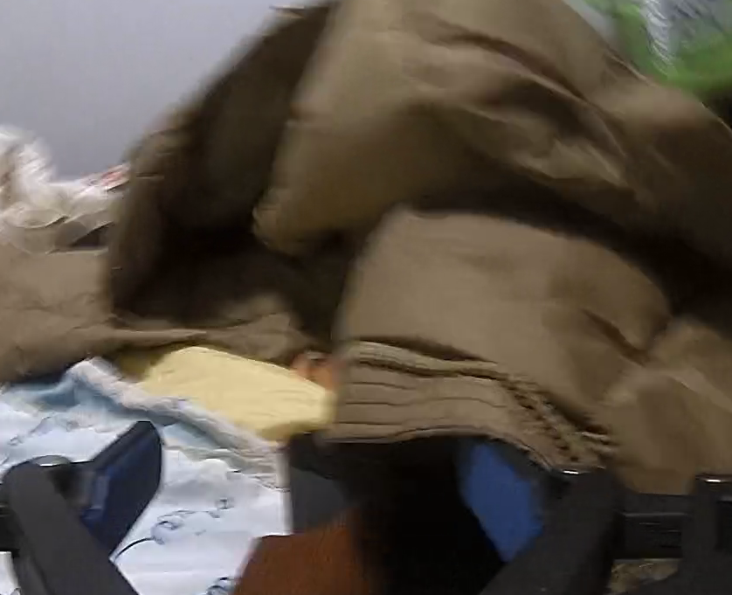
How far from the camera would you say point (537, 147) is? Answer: 232 mm or so.
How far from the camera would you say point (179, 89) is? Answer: 1936 mm or so.
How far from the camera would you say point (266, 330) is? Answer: 359 mm or so.
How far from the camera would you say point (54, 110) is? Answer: 1935 mm or so.
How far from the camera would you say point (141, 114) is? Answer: 1959 mm or so.
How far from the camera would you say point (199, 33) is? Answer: 1878 mm or so.
